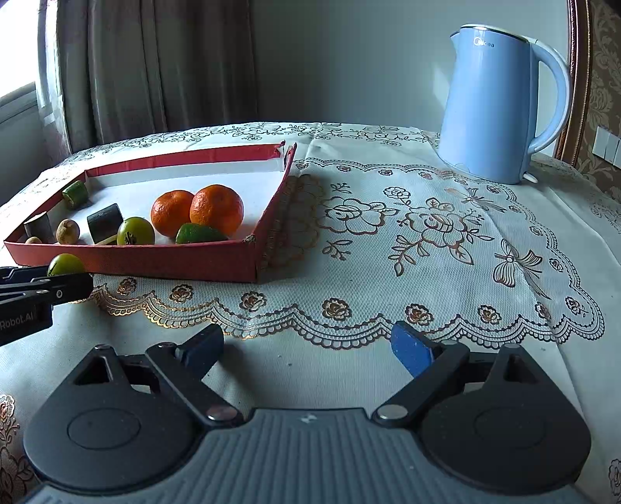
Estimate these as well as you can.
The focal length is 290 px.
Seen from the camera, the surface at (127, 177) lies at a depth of 339mm.
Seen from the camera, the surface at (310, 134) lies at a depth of 493mm.
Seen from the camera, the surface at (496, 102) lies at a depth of 293mm.
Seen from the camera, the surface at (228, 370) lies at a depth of 143mm.
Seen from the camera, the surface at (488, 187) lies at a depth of 330mm.
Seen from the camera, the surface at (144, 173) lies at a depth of 337mm.
